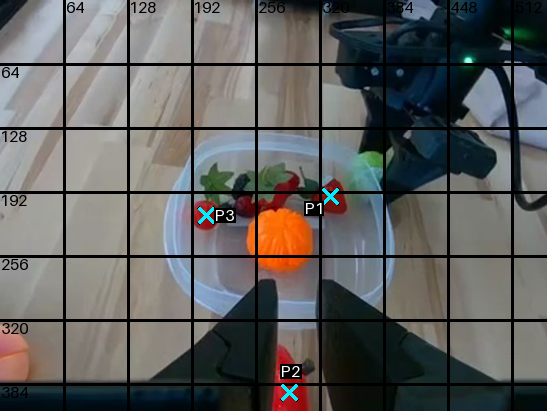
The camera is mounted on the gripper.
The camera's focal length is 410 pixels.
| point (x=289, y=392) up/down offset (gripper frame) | Down 11.9 cm |
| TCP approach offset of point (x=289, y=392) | 9.9 cm |
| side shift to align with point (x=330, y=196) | Right 4.5 cm |
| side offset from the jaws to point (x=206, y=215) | Left 6.2 cm |
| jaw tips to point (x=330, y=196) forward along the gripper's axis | 24.8 cm |
